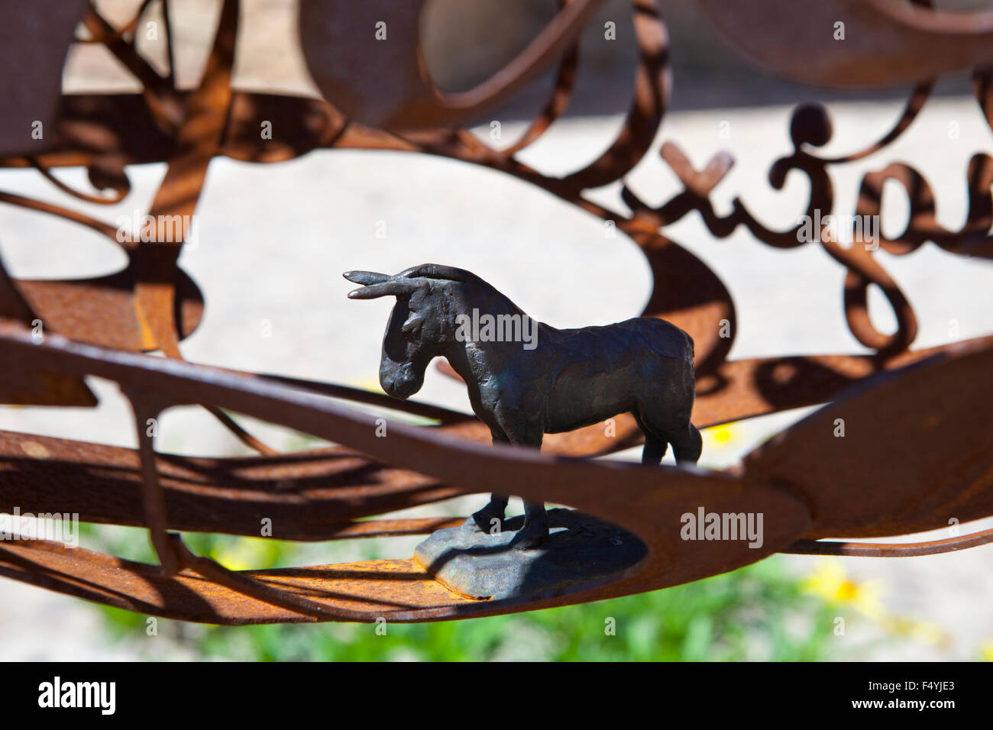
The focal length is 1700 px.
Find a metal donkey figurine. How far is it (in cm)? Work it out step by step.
Pixel: (535, 369)
Edge pixels: (350, 297), (698, 434)
Span in pixels = √((698 − 350)² + (434 − 297)²) = 374 px
Real span ≈ 17.0 cm
Distance from the camera = focal length × real span / span in pixels = 1700 × 17.0 / 374 = 77.3 cm
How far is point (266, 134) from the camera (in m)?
1.109
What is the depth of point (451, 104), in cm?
66.2
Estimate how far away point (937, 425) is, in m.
0.660
